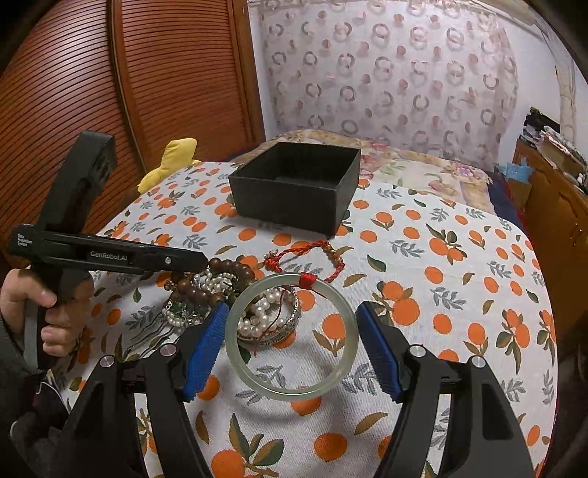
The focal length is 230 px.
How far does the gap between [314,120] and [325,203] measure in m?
2.09

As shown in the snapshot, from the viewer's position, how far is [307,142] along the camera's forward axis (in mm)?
1217

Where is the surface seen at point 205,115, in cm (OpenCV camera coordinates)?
(-43.1, -65.7, 92.4)

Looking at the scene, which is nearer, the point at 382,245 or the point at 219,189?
the point at 382,245

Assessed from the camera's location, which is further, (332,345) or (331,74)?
(331,74)

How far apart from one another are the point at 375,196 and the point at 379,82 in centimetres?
183.3

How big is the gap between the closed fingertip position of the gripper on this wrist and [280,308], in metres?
0.05

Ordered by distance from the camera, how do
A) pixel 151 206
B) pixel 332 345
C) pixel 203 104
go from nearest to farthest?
pixel 332 345, pixel 151 206, pixel 203 104

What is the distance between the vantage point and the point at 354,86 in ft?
5.05

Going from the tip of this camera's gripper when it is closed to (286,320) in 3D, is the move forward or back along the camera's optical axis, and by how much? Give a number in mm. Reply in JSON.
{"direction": "forward", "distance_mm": 36}

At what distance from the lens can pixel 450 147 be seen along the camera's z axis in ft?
4.82

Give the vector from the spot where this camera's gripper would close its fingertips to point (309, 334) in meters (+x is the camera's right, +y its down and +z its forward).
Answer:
(0.011, 0.029, 0.034)

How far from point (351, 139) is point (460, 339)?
54.66 inches

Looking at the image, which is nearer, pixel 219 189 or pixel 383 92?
pixel 219 189

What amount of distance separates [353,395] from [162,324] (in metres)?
0.17

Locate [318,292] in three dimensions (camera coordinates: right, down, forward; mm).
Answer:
(15, 25, 126)

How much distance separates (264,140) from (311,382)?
2.46m

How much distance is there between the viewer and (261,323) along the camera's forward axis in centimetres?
15.5

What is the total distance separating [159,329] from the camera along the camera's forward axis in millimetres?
171

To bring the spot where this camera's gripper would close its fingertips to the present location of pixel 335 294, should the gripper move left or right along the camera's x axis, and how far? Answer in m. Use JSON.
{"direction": "right", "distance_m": 0.022}

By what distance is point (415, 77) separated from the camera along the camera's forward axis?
4.064ft

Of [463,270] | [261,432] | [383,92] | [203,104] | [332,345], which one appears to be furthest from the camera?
[383,92]

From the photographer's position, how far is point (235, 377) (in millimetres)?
140

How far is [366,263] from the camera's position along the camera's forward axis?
8.16 inches

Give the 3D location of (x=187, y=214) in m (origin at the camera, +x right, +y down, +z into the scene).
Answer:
(-0.153, -0.050, 0.304)

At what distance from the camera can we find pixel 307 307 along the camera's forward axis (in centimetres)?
18.0

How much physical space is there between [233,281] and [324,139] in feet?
4.26
